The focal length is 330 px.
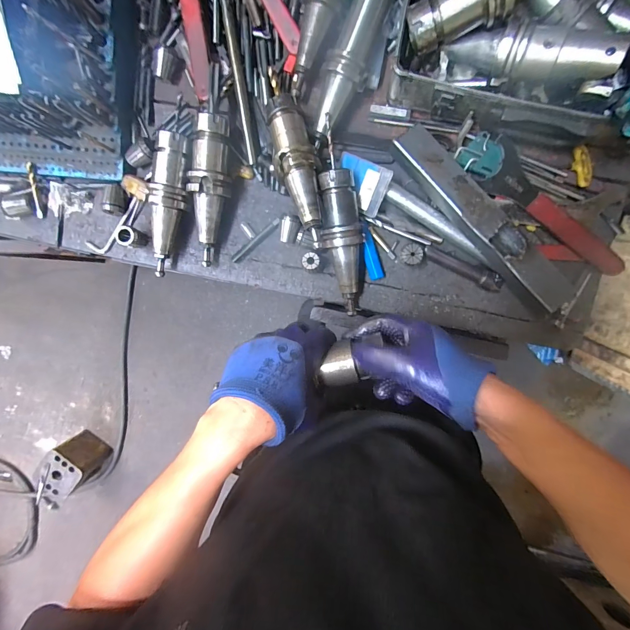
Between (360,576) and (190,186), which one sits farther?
(190,186)

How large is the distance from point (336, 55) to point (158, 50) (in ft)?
0.800

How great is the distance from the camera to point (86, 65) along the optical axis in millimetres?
429

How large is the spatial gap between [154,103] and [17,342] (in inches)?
56.00

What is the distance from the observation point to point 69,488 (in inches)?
50.14

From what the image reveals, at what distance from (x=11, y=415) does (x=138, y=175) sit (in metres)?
1.529

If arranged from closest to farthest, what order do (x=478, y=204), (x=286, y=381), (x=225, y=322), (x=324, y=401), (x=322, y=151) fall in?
1. (x=286, y=381)
2. (x=324, y=401)
3. (x=478, y=204)
4. (x=322, y=151)
5. (x=225, y=322)

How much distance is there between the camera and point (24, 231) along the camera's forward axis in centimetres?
52.1

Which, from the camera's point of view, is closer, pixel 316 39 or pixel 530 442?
pixel 530 442

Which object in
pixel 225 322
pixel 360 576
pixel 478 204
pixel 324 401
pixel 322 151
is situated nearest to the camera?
pixel 360 576

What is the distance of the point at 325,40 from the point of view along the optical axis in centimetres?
43.8

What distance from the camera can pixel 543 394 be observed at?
48.07 inches

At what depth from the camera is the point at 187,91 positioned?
47.6 cm

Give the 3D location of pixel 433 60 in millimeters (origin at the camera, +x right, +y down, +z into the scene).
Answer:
(152, -328, 426)

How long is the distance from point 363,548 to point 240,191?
18.10 inches

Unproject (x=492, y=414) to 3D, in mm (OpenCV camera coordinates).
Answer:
(149, 84, 279)

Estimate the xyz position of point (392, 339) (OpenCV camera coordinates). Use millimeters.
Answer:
(81, 26, 349)

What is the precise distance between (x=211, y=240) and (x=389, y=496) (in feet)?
1.289

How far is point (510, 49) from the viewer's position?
0.355 meters

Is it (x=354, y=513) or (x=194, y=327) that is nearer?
(x=354, y=513)

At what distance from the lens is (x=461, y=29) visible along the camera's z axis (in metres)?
0.363

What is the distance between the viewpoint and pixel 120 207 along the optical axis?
0.492m

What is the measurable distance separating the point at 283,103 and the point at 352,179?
0.423 feet
